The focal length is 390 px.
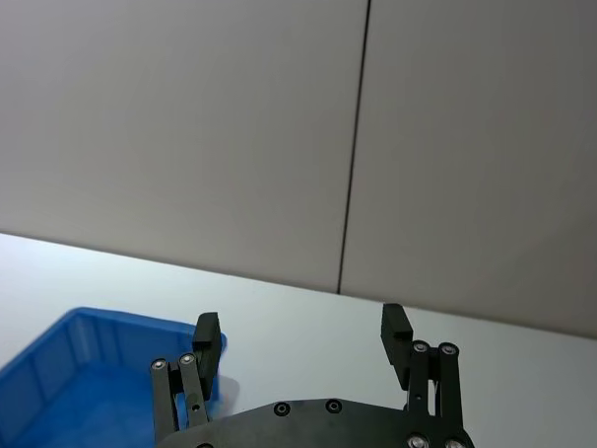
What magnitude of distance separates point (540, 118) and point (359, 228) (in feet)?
0.796

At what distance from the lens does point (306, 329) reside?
507mm

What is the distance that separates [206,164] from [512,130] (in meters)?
0.390

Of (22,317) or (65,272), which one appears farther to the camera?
(65,272)

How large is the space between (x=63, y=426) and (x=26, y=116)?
479mm

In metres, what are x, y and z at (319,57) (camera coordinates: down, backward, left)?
(-0.198, -0.459, -0.025)

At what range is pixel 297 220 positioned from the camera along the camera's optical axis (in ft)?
1.809

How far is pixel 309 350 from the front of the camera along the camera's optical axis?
0.472 m

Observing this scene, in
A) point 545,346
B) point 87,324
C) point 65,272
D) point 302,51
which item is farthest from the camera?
point 65,272

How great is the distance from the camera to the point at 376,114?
1.533 ft

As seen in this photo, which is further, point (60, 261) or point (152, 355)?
point (60, 261)

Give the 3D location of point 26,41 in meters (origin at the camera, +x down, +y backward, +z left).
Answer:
(-0.263, -0.543, 0.393)

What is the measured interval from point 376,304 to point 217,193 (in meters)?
0.280

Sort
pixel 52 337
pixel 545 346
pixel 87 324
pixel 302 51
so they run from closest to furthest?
pixel 52 337
pixel 87 324
pixel 302 51
pixel 545 346

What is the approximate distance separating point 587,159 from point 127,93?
22.83 inches

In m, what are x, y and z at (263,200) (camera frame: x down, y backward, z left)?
(-0.033, -0.553, 0.050)

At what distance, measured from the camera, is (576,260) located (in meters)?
0.472

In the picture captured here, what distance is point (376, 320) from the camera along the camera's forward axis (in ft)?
1.724

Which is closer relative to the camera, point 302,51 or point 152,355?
point 152,355

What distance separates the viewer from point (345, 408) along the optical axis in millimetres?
113

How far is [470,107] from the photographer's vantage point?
437 millimetres

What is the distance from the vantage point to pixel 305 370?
445 mm

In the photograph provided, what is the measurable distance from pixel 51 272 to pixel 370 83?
54.0 cm
